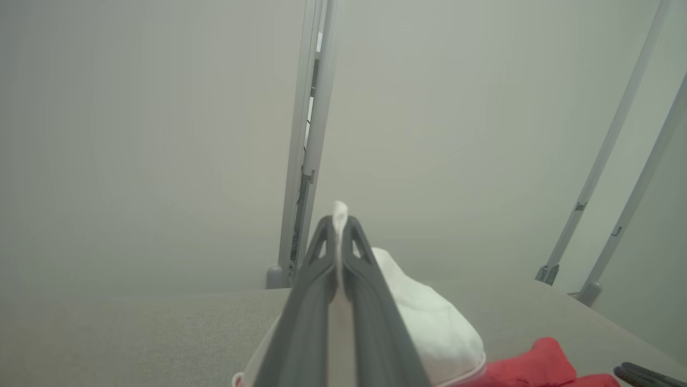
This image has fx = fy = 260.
> I'm trying to figure out how much farther back the spot at (227, 281) is than the spot at (96, 334). Any idea in m? Leave out the unit.
0.365
> How far do you reckon the spot at (96, 334) is from the spot at (463, 35) in m? Leave out the unit.
0.838
> Tell which is farther away: the spot at (78, 35) or the spot at (214, 258).
spot at (214, 258)
> Ranking the spot at (607, 362) and the spot at (463, 35) by distance from the camera, which comes out farther?
spot at (463, 35)
> So is the spot at (145, 106) further from the camera than 0.3 m, would you say?
Yes.
